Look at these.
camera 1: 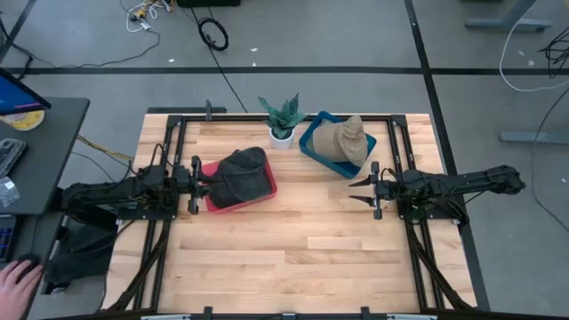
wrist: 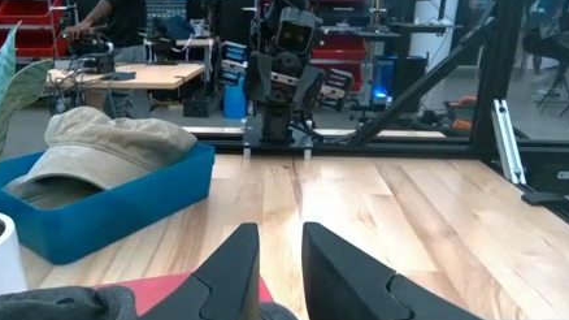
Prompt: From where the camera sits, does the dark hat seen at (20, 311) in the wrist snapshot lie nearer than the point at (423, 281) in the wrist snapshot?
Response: yes

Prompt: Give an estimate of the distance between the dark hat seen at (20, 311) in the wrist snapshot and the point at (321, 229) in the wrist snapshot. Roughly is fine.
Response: about 178 mm

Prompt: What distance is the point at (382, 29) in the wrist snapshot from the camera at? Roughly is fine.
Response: about 3729 mm

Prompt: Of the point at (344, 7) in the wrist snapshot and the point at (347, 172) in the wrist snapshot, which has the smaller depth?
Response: the point at (347, 172) in the wrist snapshot

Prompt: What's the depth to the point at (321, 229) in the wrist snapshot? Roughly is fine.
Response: about 100 mm

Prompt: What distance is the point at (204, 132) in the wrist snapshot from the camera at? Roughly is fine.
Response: about 841 mm

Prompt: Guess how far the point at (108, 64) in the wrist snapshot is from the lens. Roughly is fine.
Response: about 2173 mm

